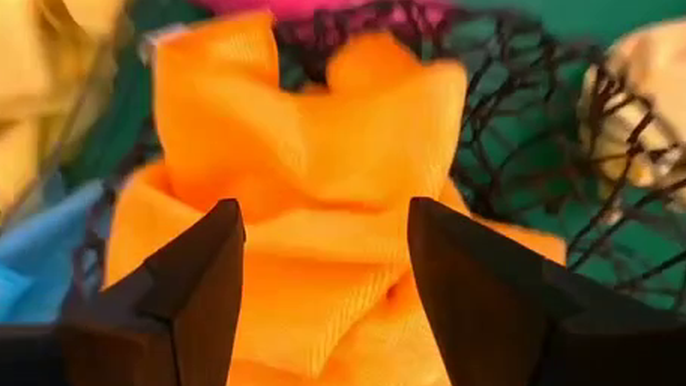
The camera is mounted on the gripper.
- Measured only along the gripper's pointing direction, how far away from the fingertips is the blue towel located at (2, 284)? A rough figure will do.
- Roughly 70 millimeters ahead of the tips.
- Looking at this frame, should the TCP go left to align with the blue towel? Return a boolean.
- true
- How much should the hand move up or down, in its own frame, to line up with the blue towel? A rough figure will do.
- Roughly 66 millimeters down.
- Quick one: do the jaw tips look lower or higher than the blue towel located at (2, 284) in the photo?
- In the photo, the jaw tips appear higher than the blue towel located at (2, 284).
